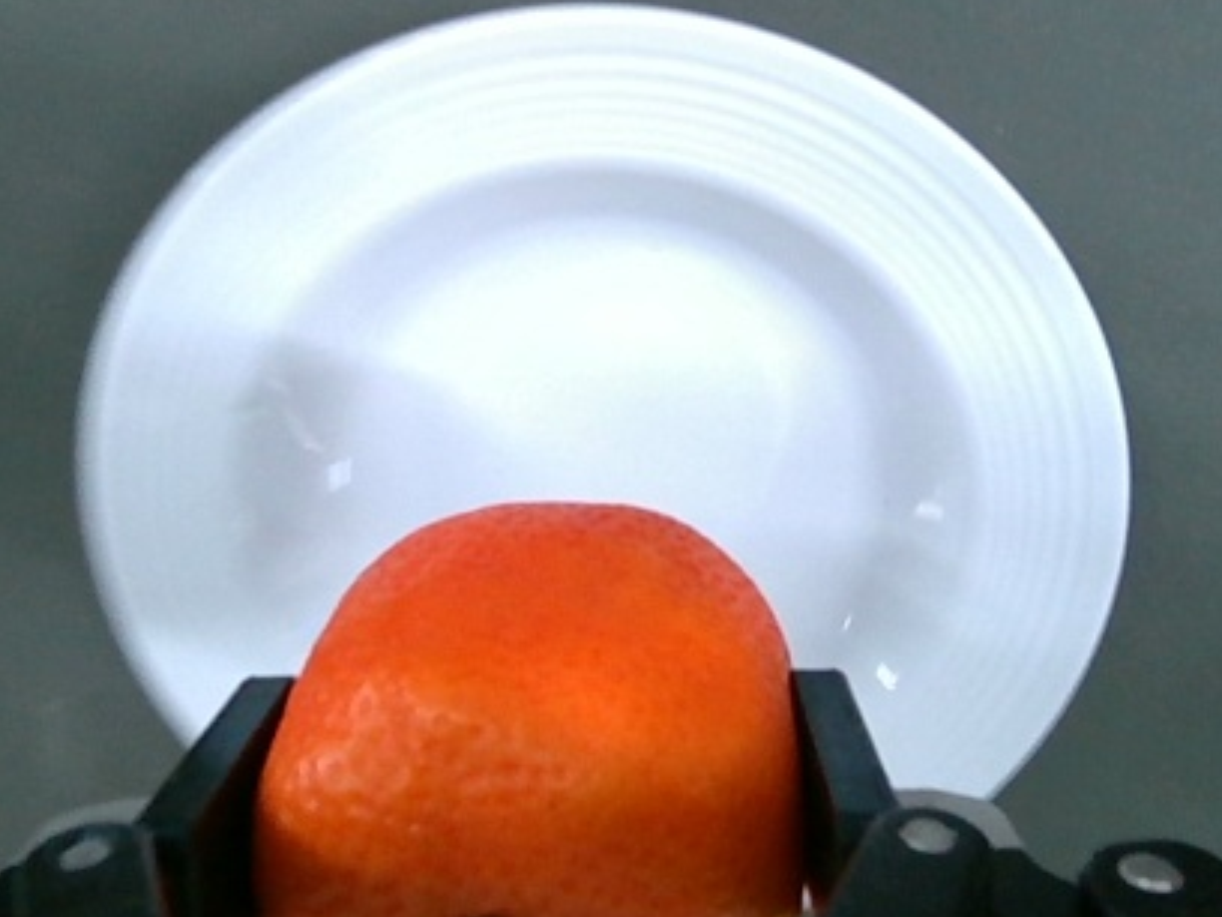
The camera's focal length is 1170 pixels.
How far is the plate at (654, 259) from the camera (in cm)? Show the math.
Actual size ~ 22.0 cm
Opposite edges: (93, 347), (1120, 424)
Size in pixels = sqrt((1120 - 93)**2 + (424 - 347)**2) = 1030 px
Depth = focal length * actual size / size in pixels = 1170 * 22.0 / 1030 = 25.0 cm
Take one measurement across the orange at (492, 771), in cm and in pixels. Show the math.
Actual size ~ 6.1 cm
Opposite edges: (265, 771), (798, 771)
Size in pixels = 798 - 265 = 533 px
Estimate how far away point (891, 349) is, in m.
0.250
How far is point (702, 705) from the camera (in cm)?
12.8
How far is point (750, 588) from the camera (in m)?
0.152
